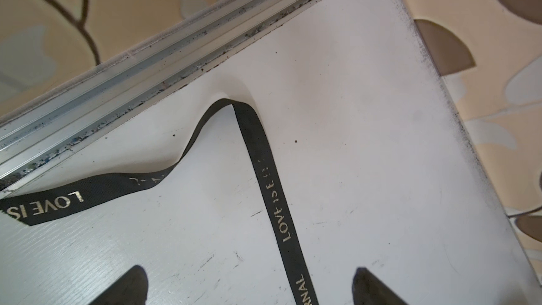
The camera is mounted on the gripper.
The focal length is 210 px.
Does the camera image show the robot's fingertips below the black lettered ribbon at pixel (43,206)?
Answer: yes
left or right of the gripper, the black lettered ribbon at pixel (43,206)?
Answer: left
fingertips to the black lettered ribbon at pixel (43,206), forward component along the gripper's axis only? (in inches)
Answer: 3.1
